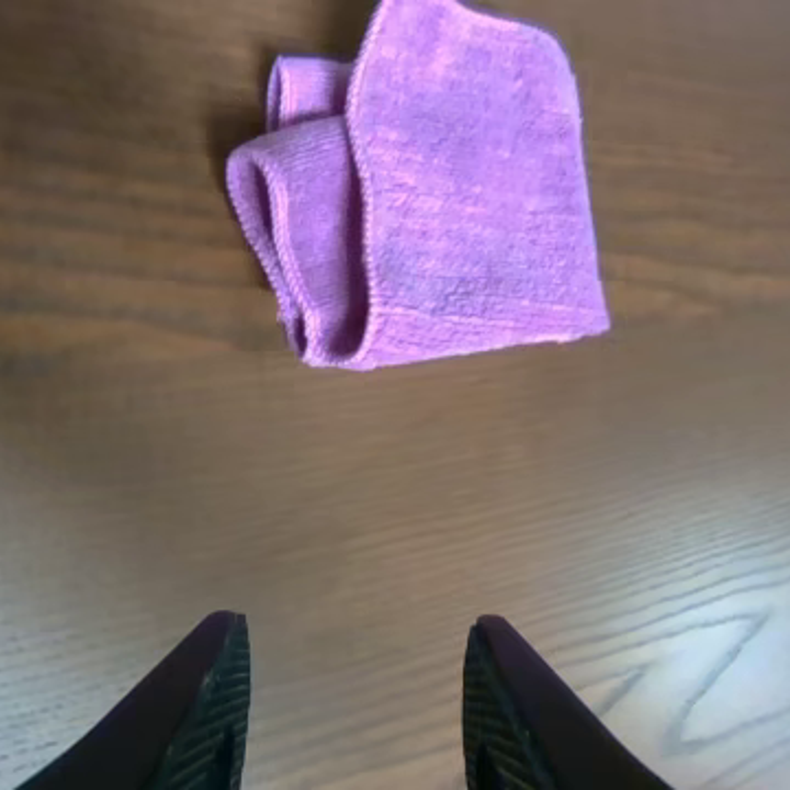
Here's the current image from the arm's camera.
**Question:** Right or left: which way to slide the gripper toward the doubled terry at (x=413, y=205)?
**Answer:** Right!

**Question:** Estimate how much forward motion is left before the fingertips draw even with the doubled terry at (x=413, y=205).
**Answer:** Something like 0.181 m.

